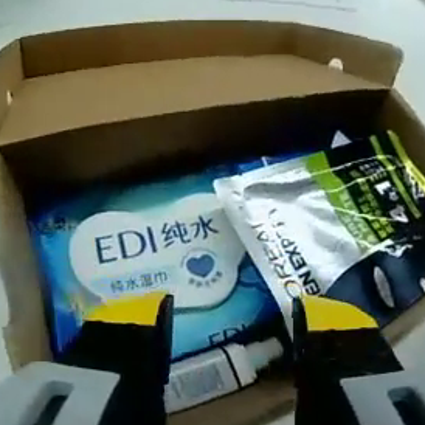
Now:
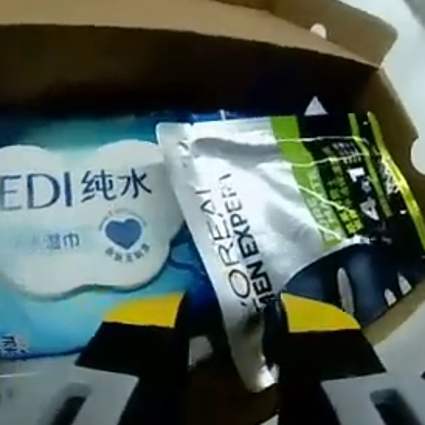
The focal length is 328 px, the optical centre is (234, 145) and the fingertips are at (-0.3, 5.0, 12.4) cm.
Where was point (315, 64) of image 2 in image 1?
[333, 102]
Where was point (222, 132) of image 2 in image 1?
[266, 177]
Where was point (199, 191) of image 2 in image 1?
[254, 226]
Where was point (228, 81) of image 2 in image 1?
[265, 130]
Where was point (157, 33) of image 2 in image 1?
[198, 110]
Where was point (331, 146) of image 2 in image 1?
[357, 169]
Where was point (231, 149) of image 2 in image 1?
[275, 189]
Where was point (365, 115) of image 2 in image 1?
[385, 134]
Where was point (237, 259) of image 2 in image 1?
[290, 272]
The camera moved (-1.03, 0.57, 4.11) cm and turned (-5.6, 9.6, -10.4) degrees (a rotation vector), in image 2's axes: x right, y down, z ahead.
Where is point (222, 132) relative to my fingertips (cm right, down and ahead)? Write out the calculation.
Match in image 1: (266, 177)
Lens distortion: small
Corrected for the turn = (266, 177) rotated by (5.6, -9.6, 10.4) degrees = (208, 145)
Disparity in x = 208 - 222 = -14 px
Pixels from centre = 208 - 234 = -26 px
Depth = (focal length * move right - pixels from centre * move ahead) / disparity = (328 * (-1.03) - (-26) * 4.11) / (-14) = (-337.84 - (-106.86)) / (-14) = -230.98 / (-14) = 16.5 cm
Right of the camera = (x - centre x) * depth / focal length = (222 - 234) * 16.5 / 328 = -0.6 cm
Down from the camera = (y - centre y) * depth / focal length = (132 - 145) * 16.5 / 328 = -0.7 cm
From the fingertips = (right, down, depth) - fingertips = (-0.6, -0.7, 16.5) - (-0.3, 5.0, 12.4) = (-0.3, -5.7, 4.1) cm
Is that point where the fingertips would close? no
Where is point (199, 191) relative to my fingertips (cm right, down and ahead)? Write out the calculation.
Match in image 1: (254, 226)
Lens distortion: too large to triangulate
Depth ≈ 13.4 cm
Right of the camera = (x - centre x) * depth / focal length = (199 - 234) * 13.4 / 328 = -1.4 cm
Down from the camera = (y - centre y) * depth / focal length = (191 - 145) * 13.4 / 328 = 1.9 cm
From the fingertips = (right, down, depth) - fingertips = (-1.4, 1.9, 13.4) - (-0.3, 5.0, 12.4) = (-1.1, -3.1, 1.0) cm
Is that point where the fingertips would close? no
